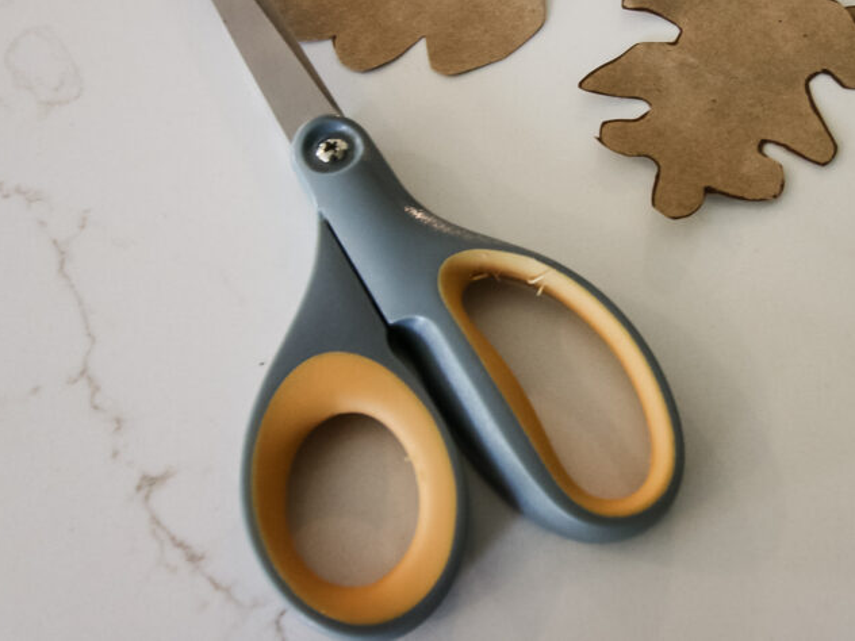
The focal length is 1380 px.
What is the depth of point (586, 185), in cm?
35.9
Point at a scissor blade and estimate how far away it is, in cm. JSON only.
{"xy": [252, 23], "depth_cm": 34.6}
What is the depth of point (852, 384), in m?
0.34
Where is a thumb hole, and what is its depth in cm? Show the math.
Pixel: (352, 501)
Opposite edges: (352, 414), (352, 586)
Apparent span = 586 - 414 = 172 px
True span ≈ 3.9 cm
Distance = focal length × true span / apparent span = 1380 × 3.9 / 172 = 31.3 cm
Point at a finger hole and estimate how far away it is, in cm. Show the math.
Pixel: (567, 384)
Opposite edges: (493, 279), (640, 483)
Apparent span = √((640 - 493)² + (483 - 279)²) = 251 px
True span ≈ 6.1 cm
Distance = focal length × true span / apparent span = 1380 × 6.1 / 251 = 33.5 cm
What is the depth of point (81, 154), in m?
0.36
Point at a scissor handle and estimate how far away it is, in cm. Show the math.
Pixel: (459, 349)
Opposite edges: (302, 129), (651, 524)
Apparent span = √((651 - 302)² + (524 - 129)²) = 527 px
True span ≈ 12.1 cm
Distance = focal length × true span / apparent span = 1380 × 12.1 / 527 = 31.7 cm
